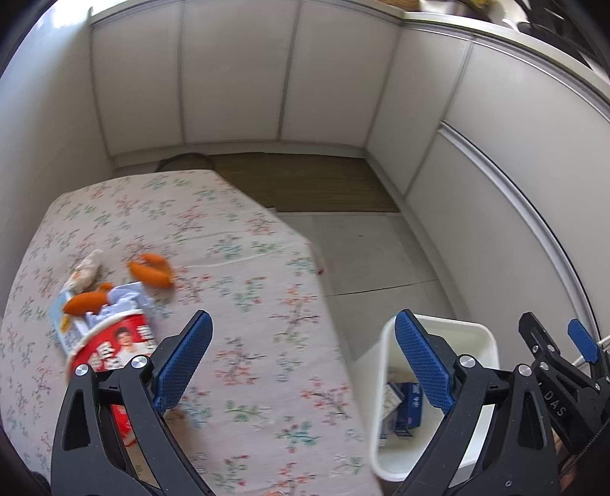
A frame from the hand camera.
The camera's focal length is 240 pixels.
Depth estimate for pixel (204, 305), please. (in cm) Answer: Looks like 25.9cm.
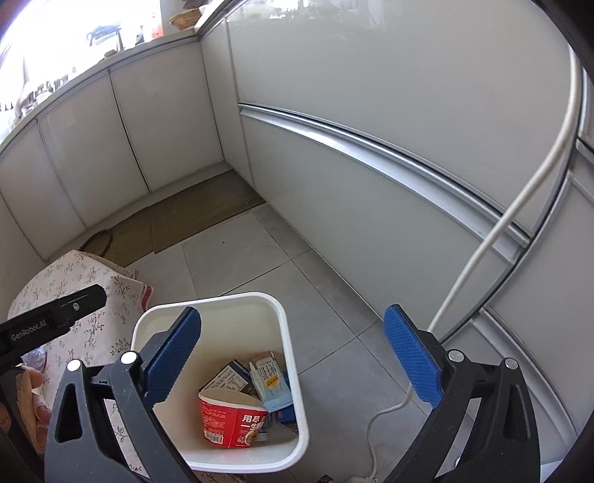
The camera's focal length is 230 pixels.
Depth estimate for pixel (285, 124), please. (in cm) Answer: Looks like 41.9cm.
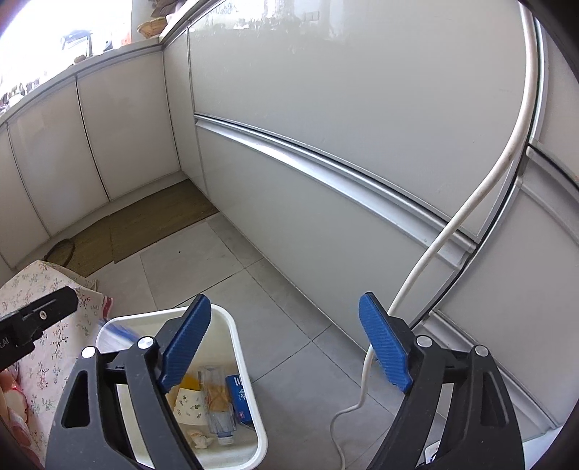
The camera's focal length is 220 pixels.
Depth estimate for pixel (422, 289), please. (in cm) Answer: Looks like 22.7cm.
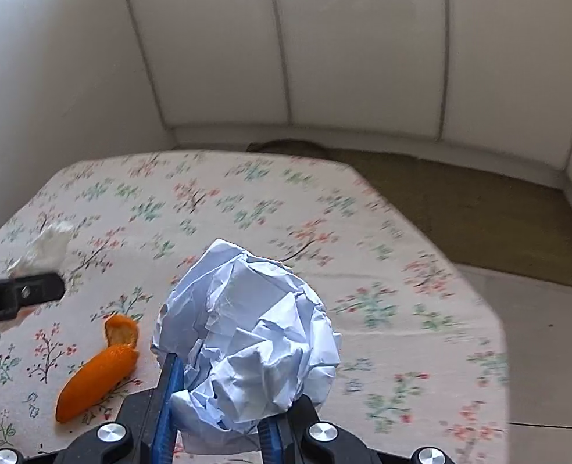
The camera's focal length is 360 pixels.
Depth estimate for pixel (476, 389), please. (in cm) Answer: Looks like 20.8cm.
